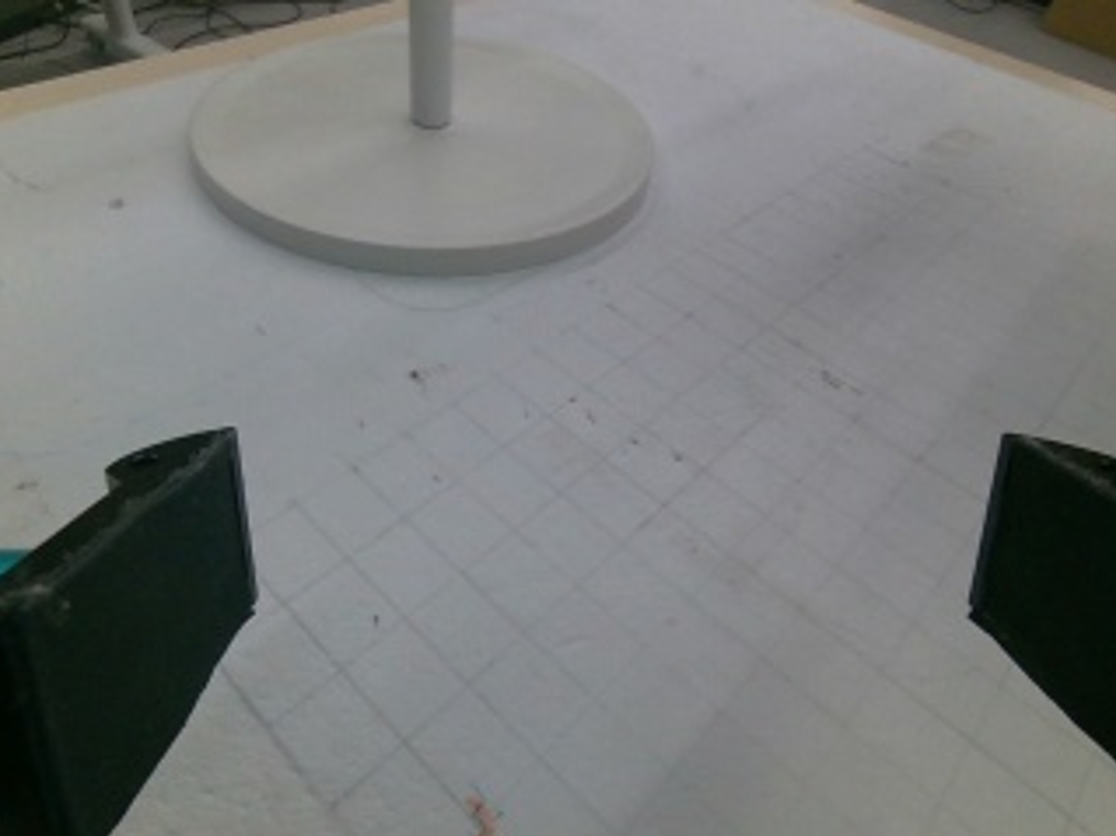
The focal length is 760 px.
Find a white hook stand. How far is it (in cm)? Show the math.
Pixel: (481, 190)
Opposite edges: (190, 138), (648, 138)
Size in the image = 648 - 190 = 458 px
Actual size ≈ 20.3 cm
Distance from the camera = focal length · actual size / size in the image = 760 · 20.3 / 458 = 33.7 cm
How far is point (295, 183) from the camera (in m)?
0.30
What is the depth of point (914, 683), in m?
0.19
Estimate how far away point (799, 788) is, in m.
0.17
